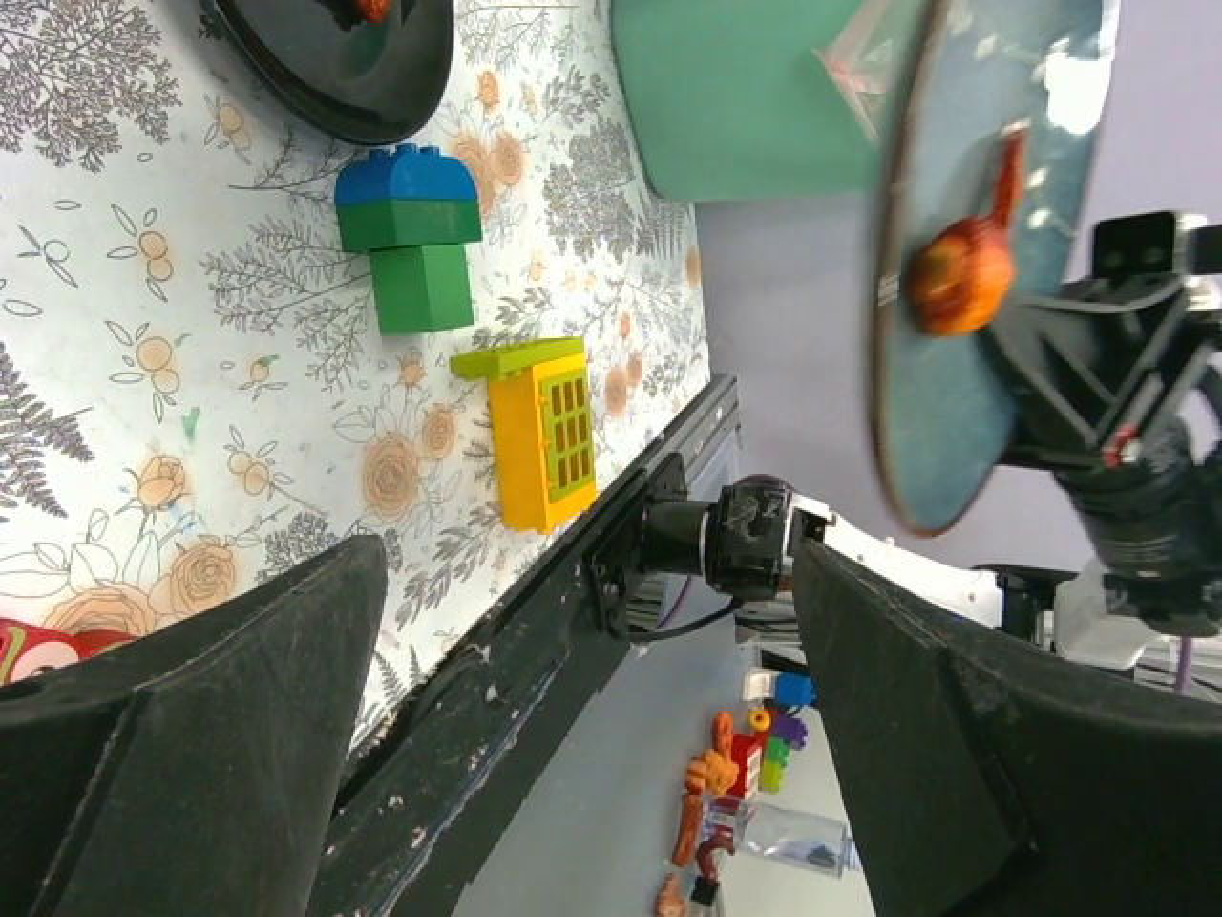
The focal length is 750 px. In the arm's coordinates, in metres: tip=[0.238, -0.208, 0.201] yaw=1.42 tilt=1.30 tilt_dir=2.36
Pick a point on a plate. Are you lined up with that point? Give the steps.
Plate: pixel (995, 65)
Spot straight below the gripper: (54, 525)
Gap right in the picture ≈ 0.119 m
Gap up in the picture ≈ 0.142 m
Picture right, in the arm's axes = (cos(yaw), sin(yaw)) = (cos(1.42), sin(1.42)) = (0.150, 0.989)
Picture up, in the arm's axes = (-sin(yaw), cos(yaw)) = (-0.989, 0.150)
Move = gap right × picture right + gap up × picture up = 0.119 × (0.150, 0.989) + 0.142 × (-0.989, 0.150) = (-0.123, 0.139) m
Goal = tip + move = (0.238, -0.208) + (-0.123, 0.139) = (0.115, -0.069) m
Distance to move = √((-0.123)² + 0.139²) = 0.186 m
Lined up (within 0.02 m)? 0.186 ≥ 0.02, so no
